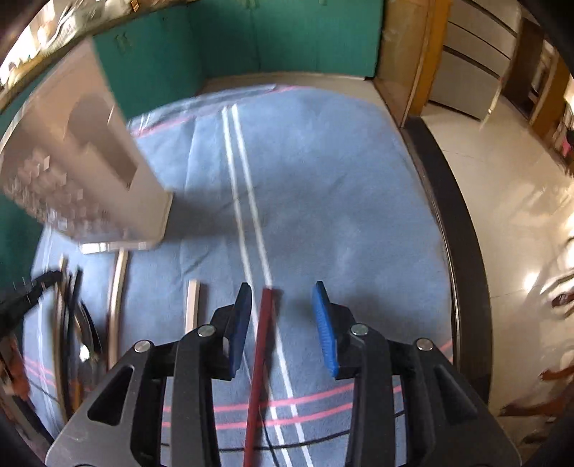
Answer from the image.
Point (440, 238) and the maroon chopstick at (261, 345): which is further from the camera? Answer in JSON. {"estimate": "point (440, 238)"}
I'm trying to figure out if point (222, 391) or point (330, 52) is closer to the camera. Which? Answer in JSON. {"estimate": "point (222, 391)"}
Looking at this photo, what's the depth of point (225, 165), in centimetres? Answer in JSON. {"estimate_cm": 19.6}
